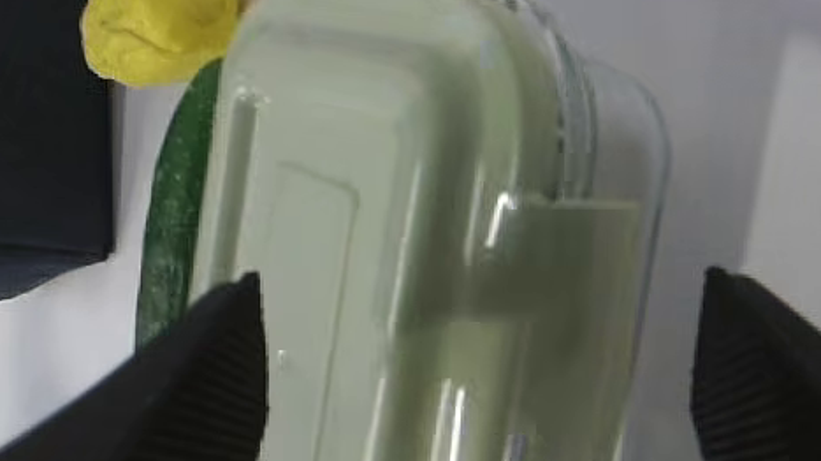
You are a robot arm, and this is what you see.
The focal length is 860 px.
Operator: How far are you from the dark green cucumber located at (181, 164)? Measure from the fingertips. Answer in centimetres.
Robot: It's 17 cm.
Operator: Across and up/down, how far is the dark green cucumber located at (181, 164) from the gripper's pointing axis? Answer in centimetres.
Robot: The gripper should go 9 cm left and 4 cm down.
